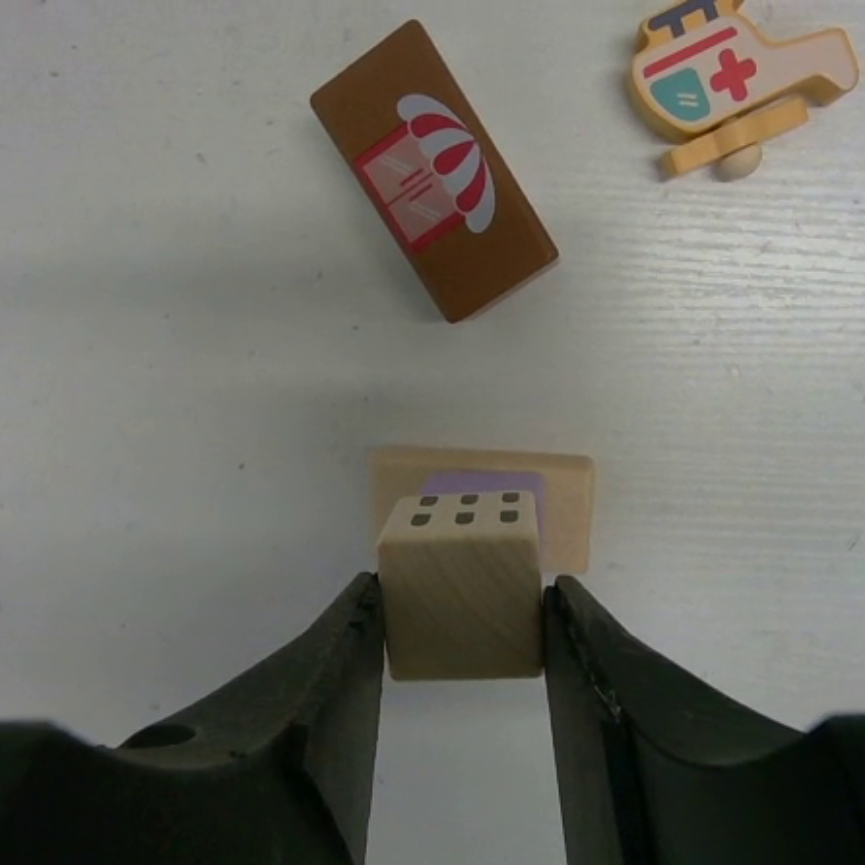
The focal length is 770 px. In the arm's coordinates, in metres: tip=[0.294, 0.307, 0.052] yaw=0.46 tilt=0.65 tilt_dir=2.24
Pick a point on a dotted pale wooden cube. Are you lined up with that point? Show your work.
Dotted pale wooden cube: pixel (458, 553)
Going straight down, the gripper lands at: (464, 590)
Error right in the image ≈ 0.001 m
Error up in the image ≈ 0.011 m
Image right, in the arm's axes = (cos(yaw), sin(yaw)) = (cos(0.46), sin(0.46)) = (0.896, 0.444)
Image up, in the arm's axes = (-sin(yaw), cos(yaw)) = (-0.444, 0.896)
Move = error right * image right + error up * image up = 0.001 * (0.896, 0.444) + 0.011 * (-0.444, 0.896) = (-0.004, 0.010) m
New position = tip + move = (0.294, 0.307) + (-0.004, 0.010) = (0.290, 0.317) m
Length of the move = sqrt((-0.004)^2 + 0.010^2) = 0.011 m
Lined up (within 0.02 m)? 0.011 < 0.02, so yes
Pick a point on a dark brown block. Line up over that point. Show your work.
Dark brown block: pixel (394, 111)
Going straight down, the gripper lands at: (464, 590)
Error right in the image ≈ -0.020 m
Error up in the image ≈ 0.096 m
Image right, in the arm's axes = (cos(yaw), sin(yaw)) = (cos(0.46), sin(0.46)) = (0.896, 0.444)
Image up, in the arm's axes = (-sin(yaw), cos(yaw)) = (-0.444, 0.896)
Move = error right * image right + error up * image up = -0.020 * (0.896, 0.444) + 0.096 * (-0.444, 0.896) = (-0.061, 0.077) m
New position = tip + move = (0.294, 0.307) + (-0.061, 0.077) = (0.233, 0.384) m
Length of the move = sqrt((-0.061)^2 + 0.077^2) = 0.098 m
Lined up to begin with (within 0.02 m)? 0.098 >= 0.02, so no
